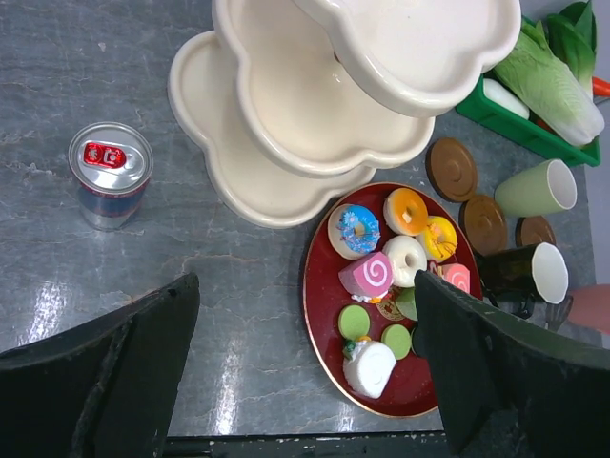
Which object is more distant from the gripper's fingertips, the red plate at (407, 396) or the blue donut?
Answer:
the red plate
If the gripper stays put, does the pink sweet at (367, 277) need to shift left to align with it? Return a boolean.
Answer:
true
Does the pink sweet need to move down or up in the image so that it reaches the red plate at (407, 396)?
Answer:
down
